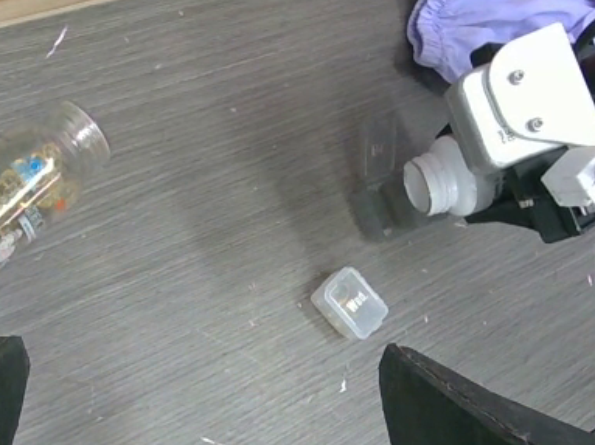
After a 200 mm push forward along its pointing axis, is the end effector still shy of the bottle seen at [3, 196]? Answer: nope
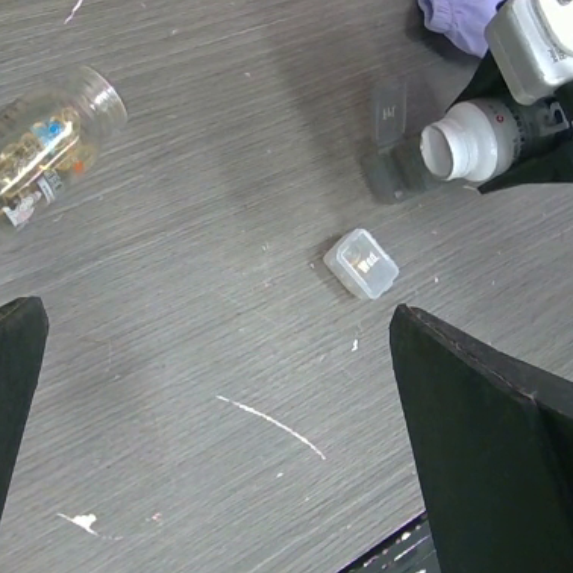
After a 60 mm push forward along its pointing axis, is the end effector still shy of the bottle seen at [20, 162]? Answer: yep
